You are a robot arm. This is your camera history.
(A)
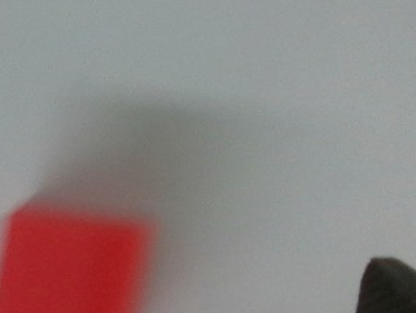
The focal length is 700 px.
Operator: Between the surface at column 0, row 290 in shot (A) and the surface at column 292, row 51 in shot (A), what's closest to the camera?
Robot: the surface at column 0, row 290 in shot (A)
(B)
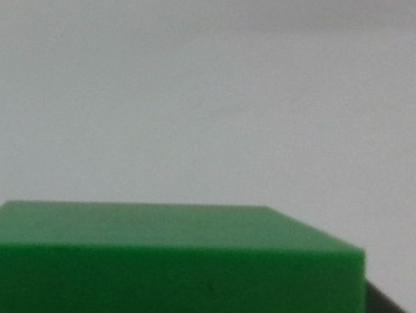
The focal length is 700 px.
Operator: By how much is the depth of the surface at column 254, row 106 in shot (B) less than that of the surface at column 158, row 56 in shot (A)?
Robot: 4.0 cm
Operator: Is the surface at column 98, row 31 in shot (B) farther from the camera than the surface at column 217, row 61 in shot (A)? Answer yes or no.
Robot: no
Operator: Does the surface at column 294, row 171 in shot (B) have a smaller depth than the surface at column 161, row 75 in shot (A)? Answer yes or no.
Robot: yes
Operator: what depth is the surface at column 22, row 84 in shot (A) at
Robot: 27.8 cm
